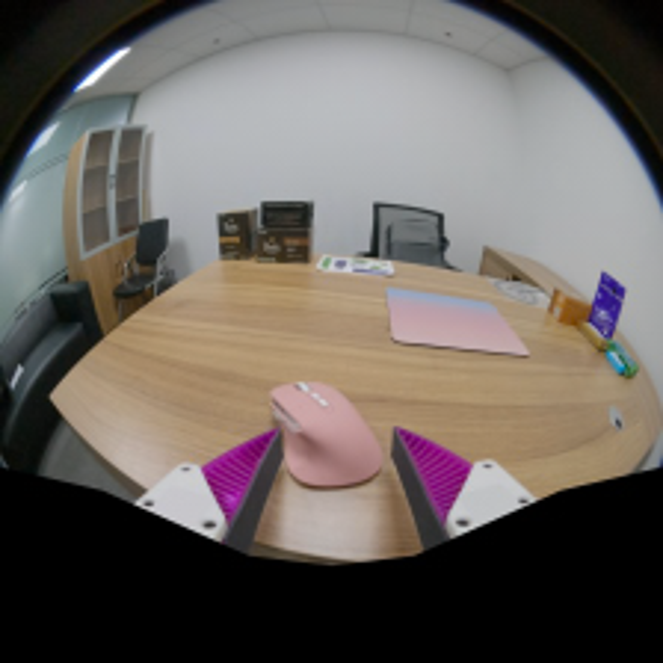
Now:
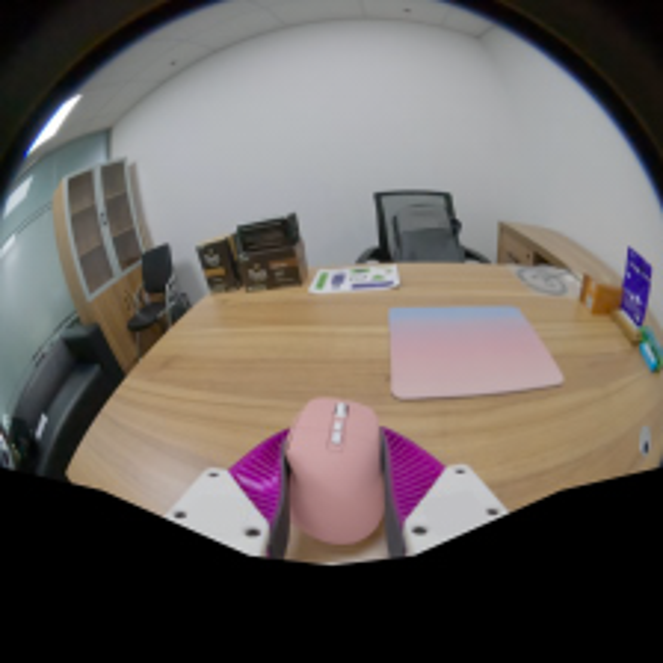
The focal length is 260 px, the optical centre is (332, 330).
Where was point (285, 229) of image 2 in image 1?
[304, 213]
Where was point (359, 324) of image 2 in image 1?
[361, 294]
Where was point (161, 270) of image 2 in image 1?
[155, 243]
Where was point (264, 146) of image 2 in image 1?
[279, 142]
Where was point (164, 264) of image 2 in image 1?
[159, 238]
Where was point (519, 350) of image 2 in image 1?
[492, 329]
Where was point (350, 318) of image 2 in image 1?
[354, 290]
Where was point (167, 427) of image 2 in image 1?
[184, 349]
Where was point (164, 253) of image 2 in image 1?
[161, 226]
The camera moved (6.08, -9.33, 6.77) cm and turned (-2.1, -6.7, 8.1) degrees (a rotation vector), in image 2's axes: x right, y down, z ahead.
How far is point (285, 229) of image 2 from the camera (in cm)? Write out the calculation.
Same point in image 1: (304, 213)
Lens distortion: too large to triangulate
Estimated depth: about 54.1 cm
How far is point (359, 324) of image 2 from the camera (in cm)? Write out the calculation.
Same point in image 1: (361, 294)
Lens distortion: small
With the camera's turn undone = (361, 294) rotated by (2.1, 6.7, -8.1) degrees = (386, 277)
Disparity in y = 277 - 324 = -47 px
Pixels from centre = 277 - 330 = -53 px
Depth = (focal length * move down - pixels from centre * move ahead) / disparity = (260 * (-9.33) - (-53) * 6.77) / (-47) = (-2425.8 - (-358.81)) / (-47) = -2066.99 / (-47) = 44.0 cm
